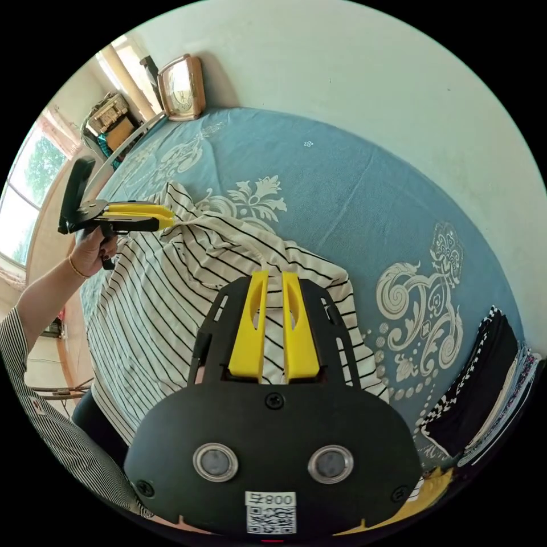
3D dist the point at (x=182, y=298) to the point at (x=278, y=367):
21 centimetres
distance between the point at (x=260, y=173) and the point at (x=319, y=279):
27 centimetres
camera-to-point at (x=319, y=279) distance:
24 centimetres
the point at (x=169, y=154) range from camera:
43 centimetres
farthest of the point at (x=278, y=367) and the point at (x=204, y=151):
the point at (x=204, y=151)
